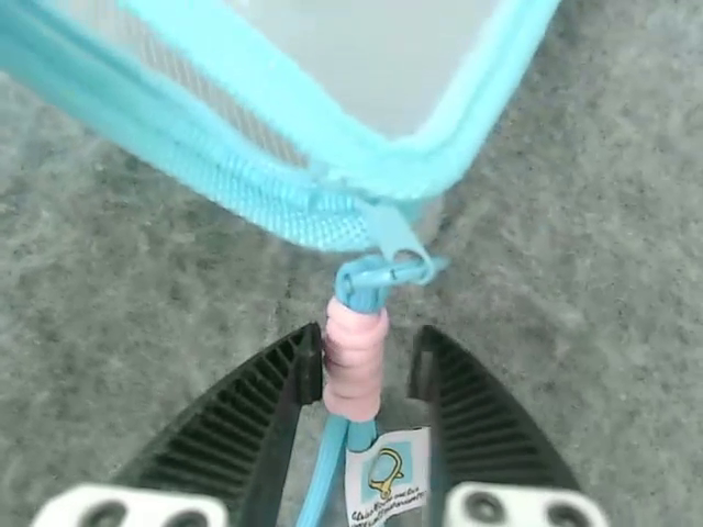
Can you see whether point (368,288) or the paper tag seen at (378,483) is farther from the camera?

The paper tag seen at (378,483)

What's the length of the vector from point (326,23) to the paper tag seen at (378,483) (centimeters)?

Around 15.8 cm

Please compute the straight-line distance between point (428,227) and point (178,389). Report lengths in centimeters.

Around 10.0 cm

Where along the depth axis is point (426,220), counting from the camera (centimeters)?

Around 17.2 cm

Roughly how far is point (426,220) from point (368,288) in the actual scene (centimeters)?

Around 6.6 cm

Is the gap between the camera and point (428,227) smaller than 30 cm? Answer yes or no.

Yes

